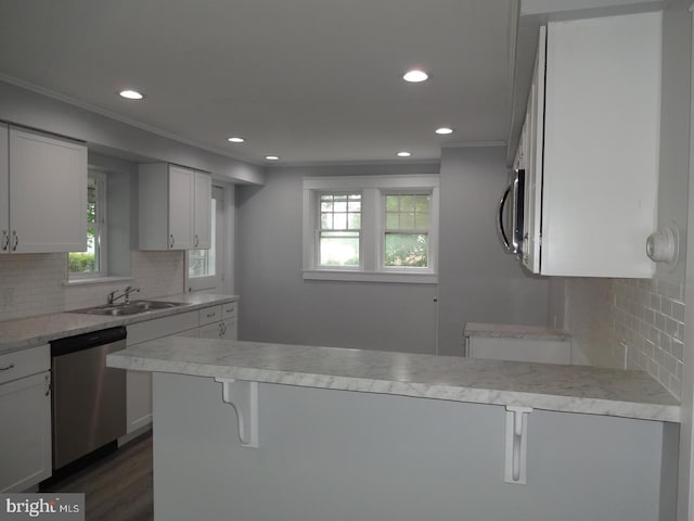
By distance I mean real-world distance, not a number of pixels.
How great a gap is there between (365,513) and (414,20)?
6.09ft

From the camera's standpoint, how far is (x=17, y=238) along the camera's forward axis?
115 inches

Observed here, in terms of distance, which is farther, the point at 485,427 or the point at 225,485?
the point at 225,485

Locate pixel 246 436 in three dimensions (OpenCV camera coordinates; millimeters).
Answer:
(-340, 597, 1721)

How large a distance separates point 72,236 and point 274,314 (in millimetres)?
3050

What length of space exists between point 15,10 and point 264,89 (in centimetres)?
130

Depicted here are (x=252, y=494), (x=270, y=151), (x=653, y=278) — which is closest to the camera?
(x=653, y=278)

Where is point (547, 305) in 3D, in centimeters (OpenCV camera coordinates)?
(176, 40, 446)

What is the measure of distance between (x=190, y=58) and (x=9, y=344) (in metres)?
1.73

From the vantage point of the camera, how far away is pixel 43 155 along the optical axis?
10.1 ft

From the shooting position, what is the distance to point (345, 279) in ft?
19.1

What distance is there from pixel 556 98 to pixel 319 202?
481cm

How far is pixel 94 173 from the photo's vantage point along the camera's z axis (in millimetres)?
4207

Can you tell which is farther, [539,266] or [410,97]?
[410,97]

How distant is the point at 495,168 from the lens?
4.57 meters

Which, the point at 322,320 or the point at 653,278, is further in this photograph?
the point at 322,320

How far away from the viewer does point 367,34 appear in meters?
2.21

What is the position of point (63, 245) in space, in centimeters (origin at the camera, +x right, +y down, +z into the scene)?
(-183, -9, 327)

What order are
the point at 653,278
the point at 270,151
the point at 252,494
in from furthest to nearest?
the point at 270,151, the point at 252,494, the point at 653,278

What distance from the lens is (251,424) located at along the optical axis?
171cm

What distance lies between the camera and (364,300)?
5.79 metres

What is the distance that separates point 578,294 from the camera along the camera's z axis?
9.34 ft

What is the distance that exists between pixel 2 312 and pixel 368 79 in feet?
8.76
